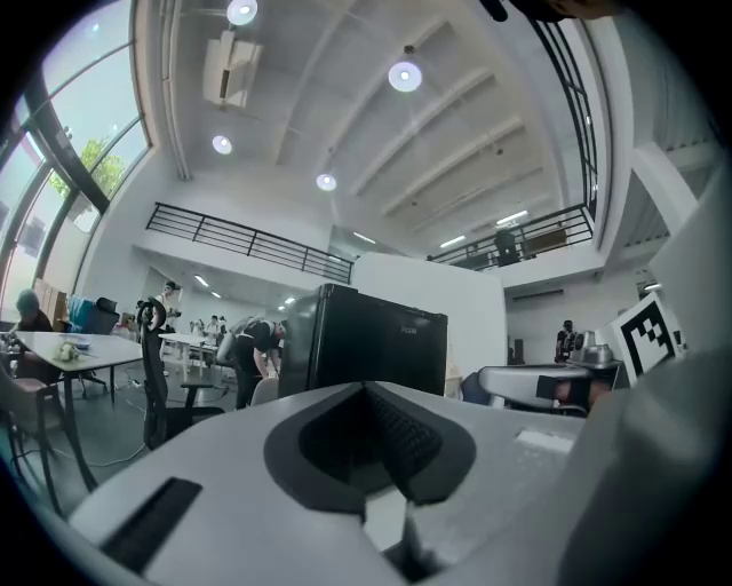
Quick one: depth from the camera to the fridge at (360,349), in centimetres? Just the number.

33.1

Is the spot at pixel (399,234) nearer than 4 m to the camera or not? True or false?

False.

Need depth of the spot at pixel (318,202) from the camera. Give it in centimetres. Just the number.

496.3

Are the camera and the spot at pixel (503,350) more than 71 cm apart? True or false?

True.

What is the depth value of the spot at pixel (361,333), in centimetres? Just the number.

33.6

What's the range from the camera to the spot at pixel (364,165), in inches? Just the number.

173.1

